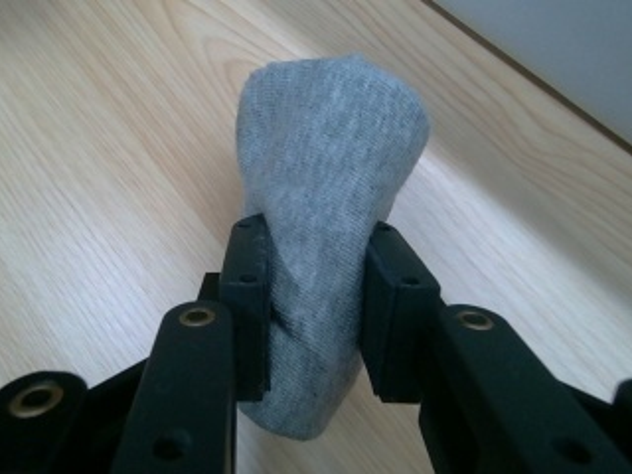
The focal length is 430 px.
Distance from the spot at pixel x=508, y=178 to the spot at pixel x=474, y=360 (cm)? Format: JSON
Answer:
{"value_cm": 9.9}
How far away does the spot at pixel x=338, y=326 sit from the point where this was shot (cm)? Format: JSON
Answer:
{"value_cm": 9.0}
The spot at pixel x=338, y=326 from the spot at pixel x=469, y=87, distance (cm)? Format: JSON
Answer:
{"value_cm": 11.0}
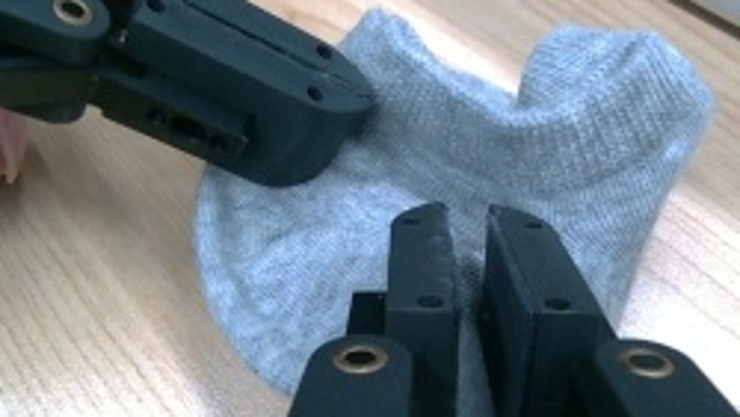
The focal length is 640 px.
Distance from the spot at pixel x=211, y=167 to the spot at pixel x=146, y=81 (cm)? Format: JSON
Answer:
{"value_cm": 1.9}
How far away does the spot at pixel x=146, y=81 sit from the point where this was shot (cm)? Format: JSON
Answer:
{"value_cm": 10.1}
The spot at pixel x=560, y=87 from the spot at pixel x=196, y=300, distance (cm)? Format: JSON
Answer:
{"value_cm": 8.0}
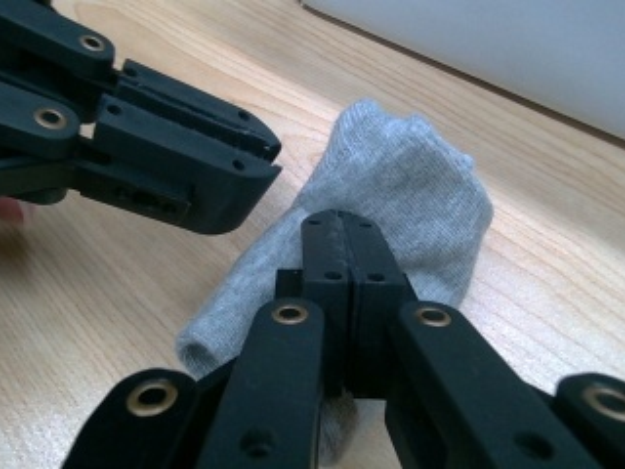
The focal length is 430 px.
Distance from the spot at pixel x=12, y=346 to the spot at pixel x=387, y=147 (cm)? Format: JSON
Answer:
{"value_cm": 12.1}
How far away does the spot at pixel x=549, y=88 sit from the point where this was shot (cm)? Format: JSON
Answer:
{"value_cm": 15.5}
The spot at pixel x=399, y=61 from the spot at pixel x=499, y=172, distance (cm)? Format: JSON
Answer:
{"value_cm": 7.0}
